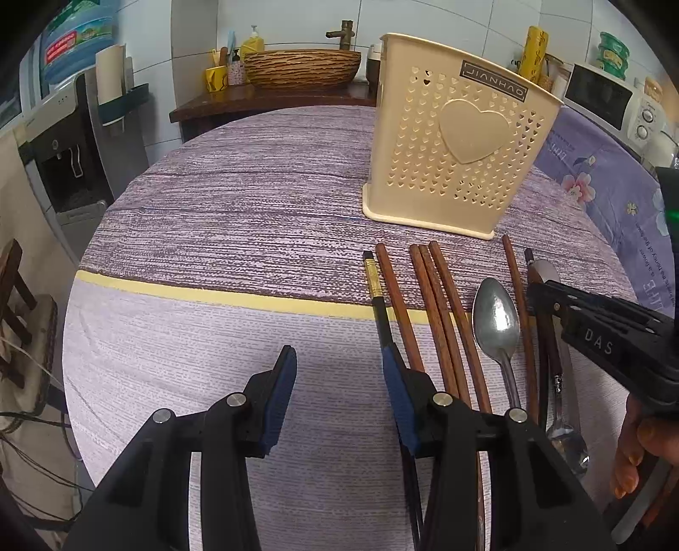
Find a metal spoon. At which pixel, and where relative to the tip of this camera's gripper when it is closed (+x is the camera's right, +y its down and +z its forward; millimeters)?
[497, 318], offset (101, -13, 15)

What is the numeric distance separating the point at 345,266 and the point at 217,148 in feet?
0.910

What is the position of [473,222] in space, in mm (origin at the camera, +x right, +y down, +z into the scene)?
(122, -57, 211)

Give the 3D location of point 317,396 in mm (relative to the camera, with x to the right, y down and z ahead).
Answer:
(-12, 58, 127)

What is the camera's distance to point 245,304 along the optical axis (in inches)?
6.19

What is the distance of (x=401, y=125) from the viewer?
0.497 feet

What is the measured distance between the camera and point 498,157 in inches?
6.14

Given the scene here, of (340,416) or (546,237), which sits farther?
(546,237)

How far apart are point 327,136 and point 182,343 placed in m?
0.336

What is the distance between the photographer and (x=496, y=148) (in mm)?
150

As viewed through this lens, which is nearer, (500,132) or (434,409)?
(434,409)

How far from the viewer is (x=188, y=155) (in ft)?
0.933

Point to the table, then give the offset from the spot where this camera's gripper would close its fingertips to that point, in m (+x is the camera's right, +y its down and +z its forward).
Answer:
[212,237], offset (-0.103, -0.073, 0.061)

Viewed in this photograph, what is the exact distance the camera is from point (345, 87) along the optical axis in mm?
672

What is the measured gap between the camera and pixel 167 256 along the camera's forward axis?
17.6 cm

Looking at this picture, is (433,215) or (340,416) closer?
(340,416)

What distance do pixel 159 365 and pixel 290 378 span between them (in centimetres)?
9.1

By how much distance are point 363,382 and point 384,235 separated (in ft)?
0.399

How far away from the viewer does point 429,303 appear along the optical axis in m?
0.165
